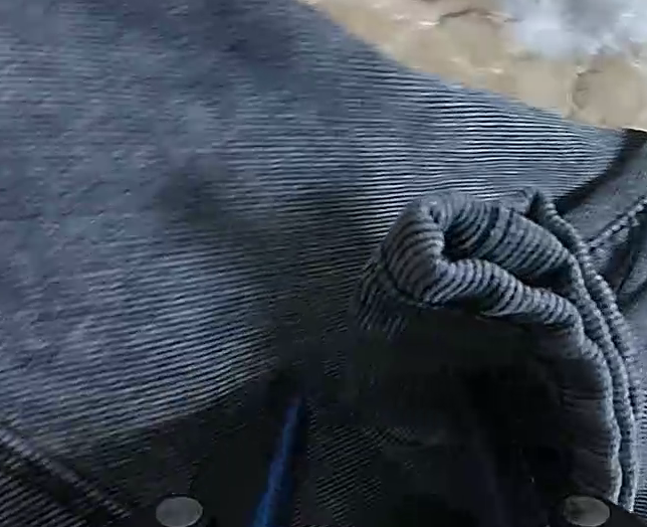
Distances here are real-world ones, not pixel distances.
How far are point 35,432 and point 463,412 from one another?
3.04 inches

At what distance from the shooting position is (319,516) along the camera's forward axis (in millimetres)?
117

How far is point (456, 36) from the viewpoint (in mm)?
182

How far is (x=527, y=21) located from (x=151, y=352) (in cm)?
17.4

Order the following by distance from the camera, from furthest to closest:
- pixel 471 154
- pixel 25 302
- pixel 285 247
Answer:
pixel 471 154 > pixel 285 247 > pixel 25 302

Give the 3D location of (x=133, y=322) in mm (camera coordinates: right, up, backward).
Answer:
(-33, -10, -103)

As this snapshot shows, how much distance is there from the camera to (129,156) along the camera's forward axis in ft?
0.337

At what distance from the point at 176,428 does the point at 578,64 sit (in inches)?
7.49

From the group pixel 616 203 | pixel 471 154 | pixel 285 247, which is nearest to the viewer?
pixel 285 247

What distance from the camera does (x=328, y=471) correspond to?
0.119 metres

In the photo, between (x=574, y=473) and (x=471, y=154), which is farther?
(x=471, y=154)

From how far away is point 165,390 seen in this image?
0.105 metres

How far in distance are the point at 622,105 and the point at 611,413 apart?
0.154 metres

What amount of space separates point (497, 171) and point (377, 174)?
3.7 cm

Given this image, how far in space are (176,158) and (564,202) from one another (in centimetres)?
10.7

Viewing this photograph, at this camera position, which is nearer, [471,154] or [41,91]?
[41,91]

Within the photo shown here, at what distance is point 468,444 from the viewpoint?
0.111m

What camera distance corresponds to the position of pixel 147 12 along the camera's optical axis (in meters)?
0.104

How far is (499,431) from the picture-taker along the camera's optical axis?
0.360 feet

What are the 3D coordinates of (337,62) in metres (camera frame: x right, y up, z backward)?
(0.002, 0.041, -0.121)

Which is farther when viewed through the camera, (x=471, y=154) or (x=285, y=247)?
(x=471, y=154)

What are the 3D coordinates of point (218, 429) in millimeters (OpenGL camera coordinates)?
(-20, -30, -109)

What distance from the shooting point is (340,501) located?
4.70 inches
